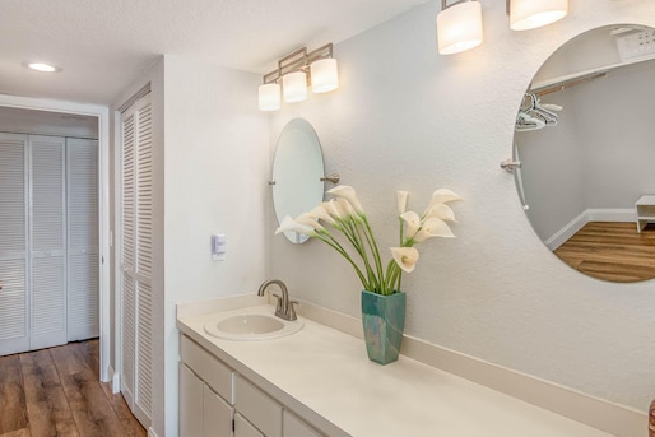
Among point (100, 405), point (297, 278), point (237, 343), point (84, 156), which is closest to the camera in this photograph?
point (237, 343)

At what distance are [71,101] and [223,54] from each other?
5.13 feet

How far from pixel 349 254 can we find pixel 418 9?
3.38ft

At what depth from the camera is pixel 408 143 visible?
1.57 meters

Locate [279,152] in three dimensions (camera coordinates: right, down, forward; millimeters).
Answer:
(-271, -374, 2275)

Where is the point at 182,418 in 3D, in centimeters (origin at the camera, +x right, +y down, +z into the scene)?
(-73, 101, 204)

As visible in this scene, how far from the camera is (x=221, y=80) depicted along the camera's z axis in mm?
2190

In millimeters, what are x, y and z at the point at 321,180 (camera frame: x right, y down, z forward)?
(-30, -189, 1993)

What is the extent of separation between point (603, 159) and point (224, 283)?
5.92 feet

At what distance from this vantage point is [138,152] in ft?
8.11

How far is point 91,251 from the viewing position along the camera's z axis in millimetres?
4138

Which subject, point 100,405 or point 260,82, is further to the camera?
point 100,405

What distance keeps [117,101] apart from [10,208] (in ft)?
6.16

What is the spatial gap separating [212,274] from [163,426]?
2.65 ft

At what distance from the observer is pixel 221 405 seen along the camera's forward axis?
5.52 feet

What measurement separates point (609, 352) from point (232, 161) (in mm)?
1842

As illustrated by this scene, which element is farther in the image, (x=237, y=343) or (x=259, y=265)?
(x=259, y=265)

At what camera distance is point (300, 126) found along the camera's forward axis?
2135mm

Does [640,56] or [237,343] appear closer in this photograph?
[640,56]

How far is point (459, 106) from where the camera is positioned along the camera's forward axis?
1.40 m

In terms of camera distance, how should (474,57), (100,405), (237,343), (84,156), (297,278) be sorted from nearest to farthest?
(474,57) → (237,343) → (297,278) → (100,405) → (84,156)

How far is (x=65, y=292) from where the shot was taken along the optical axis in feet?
13.1

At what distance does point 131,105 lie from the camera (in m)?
2.57
